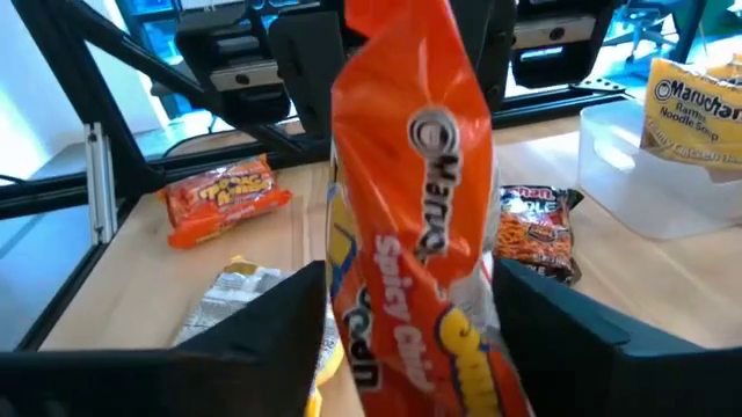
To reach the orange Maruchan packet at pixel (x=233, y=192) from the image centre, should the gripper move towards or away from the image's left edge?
towards
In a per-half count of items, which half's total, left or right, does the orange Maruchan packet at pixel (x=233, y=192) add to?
left
